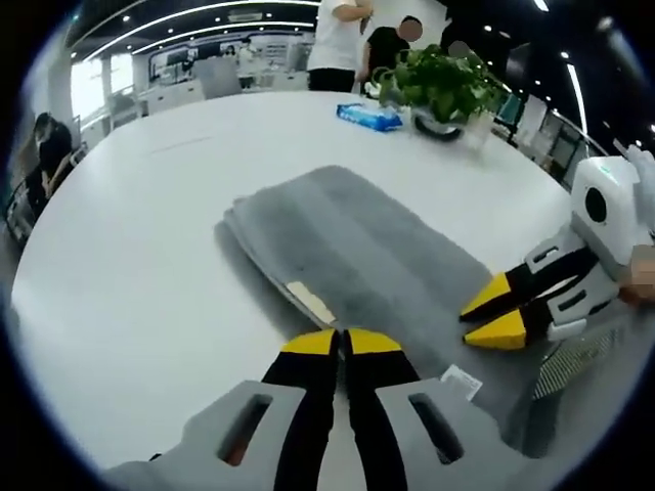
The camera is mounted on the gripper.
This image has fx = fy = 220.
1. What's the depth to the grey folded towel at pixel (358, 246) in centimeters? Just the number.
19.2
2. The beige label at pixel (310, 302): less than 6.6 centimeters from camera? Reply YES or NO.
NO
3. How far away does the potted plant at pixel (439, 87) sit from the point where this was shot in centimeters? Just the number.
41.2
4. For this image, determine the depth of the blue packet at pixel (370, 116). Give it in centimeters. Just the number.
49.0
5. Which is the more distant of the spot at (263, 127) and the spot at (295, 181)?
spot at (263, 127)
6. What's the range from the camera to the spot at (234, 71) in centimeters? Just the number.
120.3
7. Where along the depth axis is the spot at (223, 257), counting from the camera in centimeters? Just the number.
17.8
